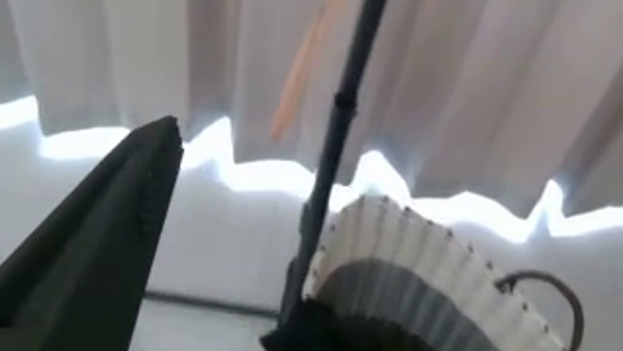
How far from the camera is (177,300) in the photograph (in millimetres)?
1272

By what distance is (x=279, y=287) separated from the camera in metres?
1.312

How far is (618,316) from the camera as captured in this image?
137.7 cm

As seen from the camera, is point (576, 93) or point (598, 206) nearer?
point (576, 93)

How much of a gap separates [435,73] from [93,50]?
66.1 cm

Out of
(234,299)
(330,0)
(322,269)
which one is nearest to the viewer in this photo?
(322,269)

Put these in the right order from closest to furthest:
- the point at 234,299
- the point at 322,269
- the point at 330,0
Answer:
1. the point at 322,269
2. the point at 330,0
3. the point at 234,299

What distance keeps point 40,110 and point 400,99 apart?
2.436 ft

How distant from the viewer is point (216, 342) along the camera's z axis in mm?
1243

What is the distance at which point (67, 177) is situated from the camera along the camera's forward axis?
1376 millimetres

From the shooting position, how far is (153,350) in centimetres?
121.9

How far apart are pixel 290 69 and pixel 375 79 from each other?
0.530 feet

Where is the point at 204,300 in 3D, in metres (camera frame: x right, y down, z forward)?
(-0.203, 0.244, 1.278)

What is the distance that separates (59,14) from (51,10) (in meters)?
0.014

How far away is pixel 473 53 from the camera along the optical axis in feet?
3.619

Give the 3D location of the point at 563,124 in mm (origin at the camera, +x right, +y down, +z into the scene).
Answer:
(504, -101, 1217)

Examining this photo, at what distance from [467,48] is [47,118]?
2.871ft

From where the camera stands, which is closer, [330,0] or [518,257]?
[330,0]

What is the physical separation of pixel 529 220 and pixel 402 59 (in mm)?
559

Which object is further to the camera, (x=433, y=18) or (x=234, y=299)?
(x=234, y=299)

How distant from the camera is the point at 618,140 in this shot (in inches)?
49.60

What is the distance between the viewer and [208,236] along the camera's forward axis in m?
1.353

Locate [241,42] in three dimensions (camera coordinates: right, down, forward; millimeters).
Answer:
(-121, -242, 1158)
